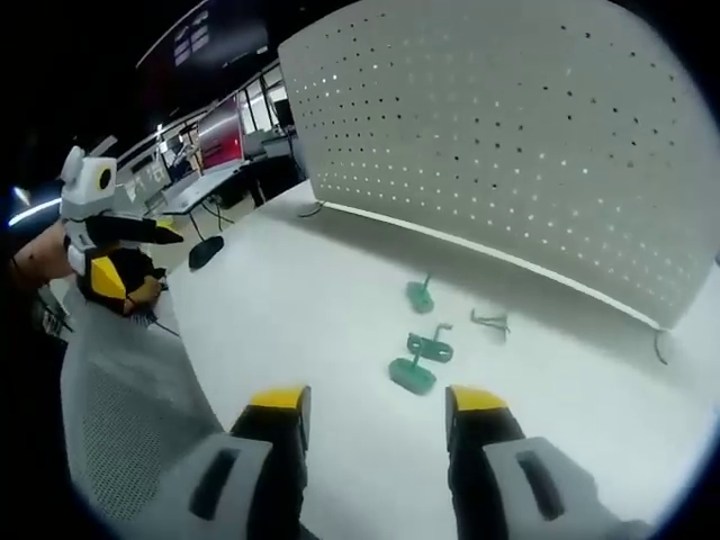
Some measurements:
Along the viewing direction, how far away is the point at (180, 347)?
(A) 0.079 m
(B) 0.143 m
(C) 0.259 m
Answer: (C)
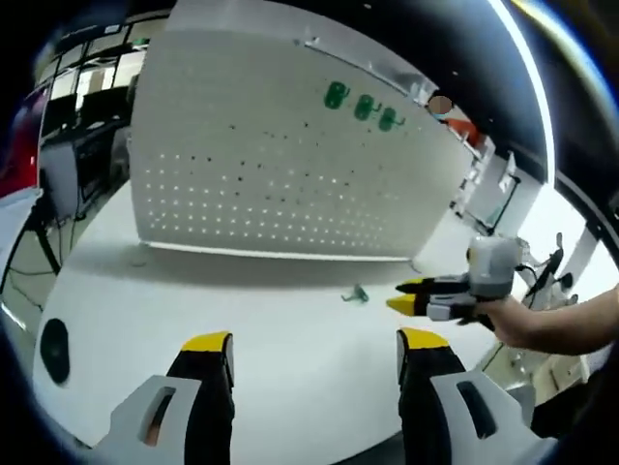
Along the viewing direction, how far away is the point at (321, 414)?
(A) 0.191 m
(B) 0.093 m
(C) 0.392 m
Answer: (A)
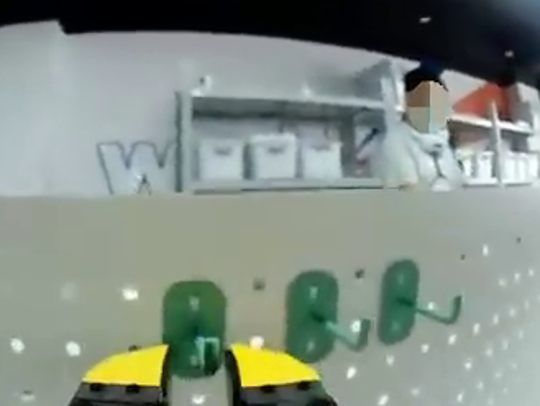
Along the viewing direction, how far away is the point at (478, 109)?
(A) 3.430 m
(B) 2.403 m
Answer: (A)
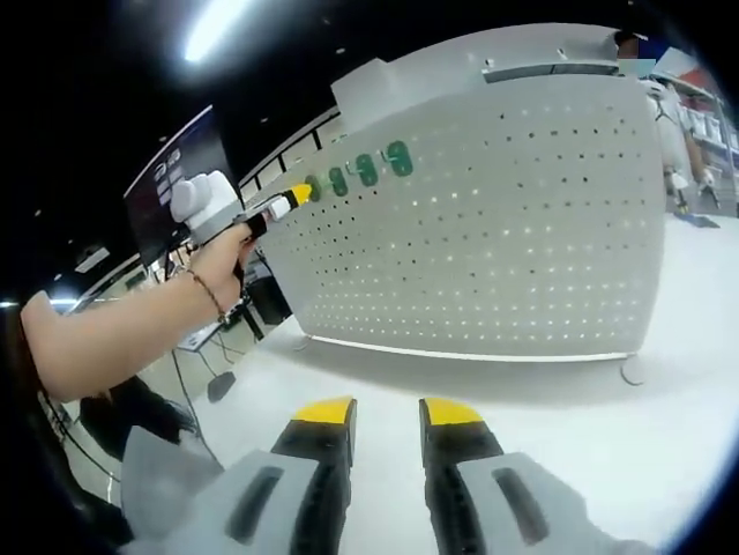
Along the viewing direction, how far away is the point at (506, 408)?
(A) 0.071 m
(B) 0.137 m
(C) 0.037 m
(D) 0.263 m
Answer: (D)
